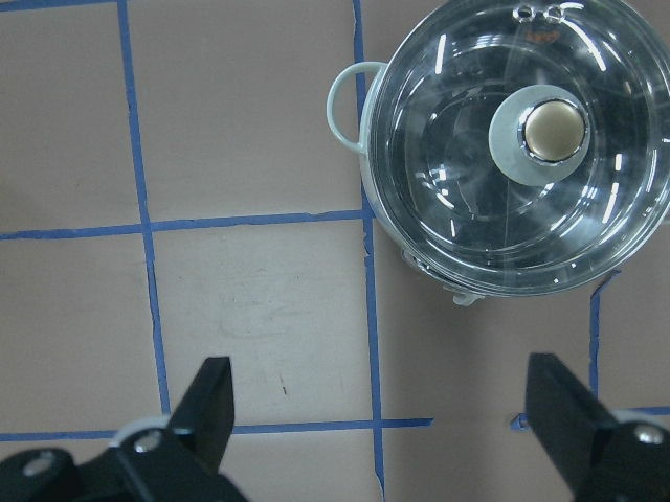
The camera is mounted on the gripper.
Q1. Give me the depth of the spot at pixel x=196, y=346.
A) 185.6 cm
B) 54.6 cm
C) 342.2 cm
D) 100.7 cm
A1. B

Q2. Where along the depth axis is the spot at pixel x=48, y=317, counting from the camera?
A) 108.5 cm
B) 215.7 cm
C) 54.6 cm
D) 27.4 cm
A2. C

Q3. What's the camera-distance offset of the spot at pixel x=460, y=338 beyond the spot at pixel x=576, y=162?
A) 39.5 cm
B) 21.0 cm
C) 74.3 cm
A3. B

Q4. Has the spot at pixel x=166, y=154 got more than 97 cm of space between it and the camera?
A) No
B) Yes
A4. A

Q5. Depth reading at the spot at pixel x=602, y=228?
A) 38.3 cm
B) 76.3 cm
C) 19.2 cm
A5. A

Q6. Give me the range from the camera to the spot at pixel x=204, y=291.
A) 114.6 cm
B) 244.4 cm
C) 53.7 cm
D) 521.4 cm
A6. C

